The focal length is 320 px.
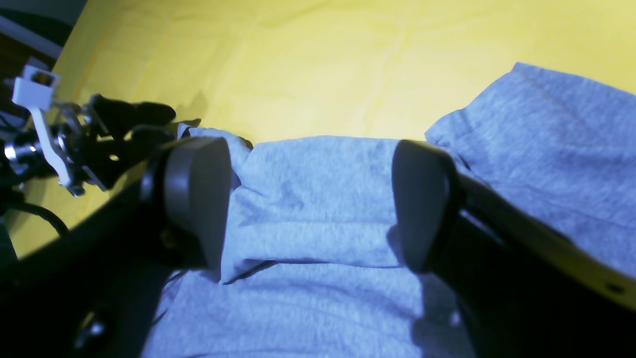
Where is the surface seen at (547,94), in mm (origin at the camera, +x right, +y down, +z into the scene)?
(161, -59, 225)

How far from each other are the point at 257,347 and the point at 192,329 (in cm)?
8.5

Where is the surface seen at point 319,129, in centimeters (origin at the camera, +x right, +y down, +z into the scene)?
(0.2, -5.0, 31.7)

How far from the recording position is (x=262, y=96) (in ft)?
1.207

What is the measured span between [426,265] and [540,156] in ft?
0.611

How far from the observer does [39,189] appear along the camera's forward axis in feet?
1.918

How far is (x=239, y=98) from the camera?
38.6 centimetres

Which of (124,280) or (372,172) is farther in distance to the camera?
(372,172)

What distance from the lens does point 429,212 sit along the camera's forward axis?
8.3 centimetres

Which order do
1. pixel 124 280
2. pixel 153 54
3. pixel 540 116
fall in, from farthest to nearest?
1. pixel 153 54
2. pixel 540 116
3. pixel 124 280

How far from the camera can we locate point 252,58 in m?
0.394

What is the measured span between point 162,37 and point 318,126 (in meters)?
0.374

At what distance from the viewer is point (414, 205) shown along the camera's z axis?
0.093 m

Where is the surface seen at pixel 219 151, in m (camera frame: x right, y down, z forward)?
(-0.030, -0.008, 0.095)

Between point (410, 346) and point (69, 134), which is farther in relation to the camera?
point (69, 134)

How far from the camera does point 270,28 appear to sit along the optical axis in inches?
15.45

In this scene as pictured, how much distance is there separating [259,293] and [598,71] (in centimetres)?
31.8

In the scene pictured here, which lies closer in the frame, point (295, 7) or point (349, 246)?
point (349, 246)

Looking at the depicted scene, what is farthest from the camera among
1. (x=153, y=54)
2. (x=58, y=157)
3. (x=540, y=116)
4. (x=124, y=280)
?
(x=153, y=54)

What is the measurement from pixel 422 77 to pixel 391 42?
5.3cm

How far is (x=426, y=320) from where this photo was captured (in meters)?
0.226

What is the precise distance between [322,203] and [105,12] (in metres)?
0.712

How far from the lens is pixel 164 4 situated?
1.787 feet
